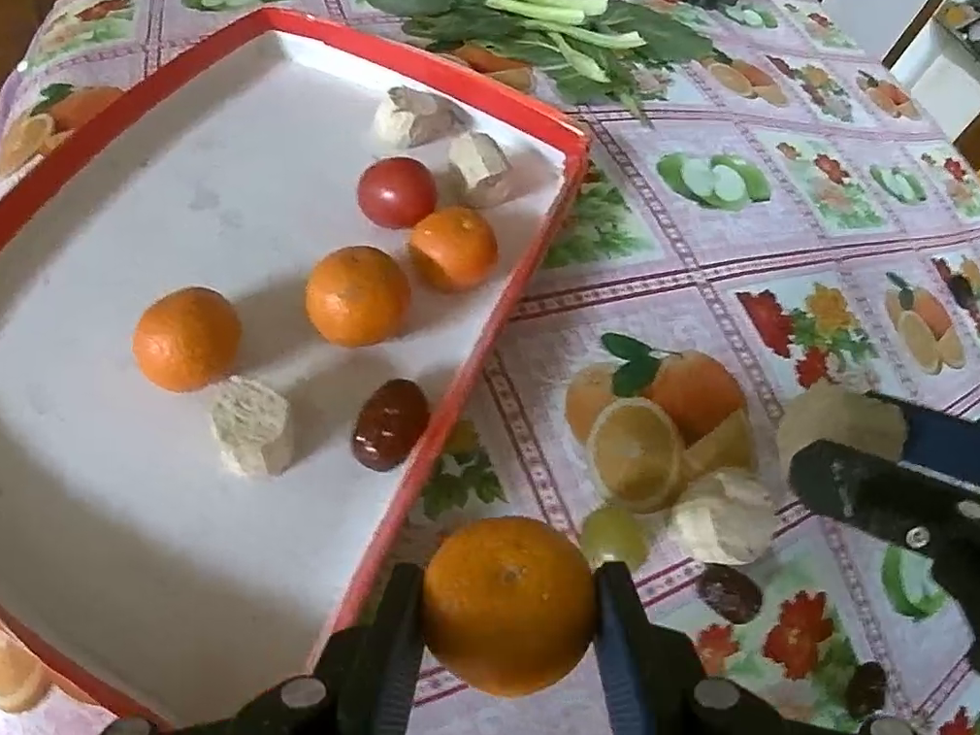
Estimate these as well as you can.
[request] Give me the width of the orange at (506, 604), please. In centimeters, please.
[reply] roughly 3.2 cm
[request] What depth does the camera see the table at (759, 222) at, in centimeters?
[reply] roughly 31.0 cm
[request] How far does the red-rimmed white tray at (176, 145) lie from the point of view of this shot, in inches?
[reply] roughly 8.9 in
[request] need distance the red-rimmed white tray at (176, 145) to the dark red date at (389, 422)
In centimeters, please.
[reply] roughly 18.2 cm
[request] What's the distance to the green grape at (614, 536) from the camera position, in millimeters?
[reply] roughly 192 mm
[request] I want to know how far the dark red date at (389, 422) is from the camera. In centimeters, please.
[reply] roughly 18.2 cm
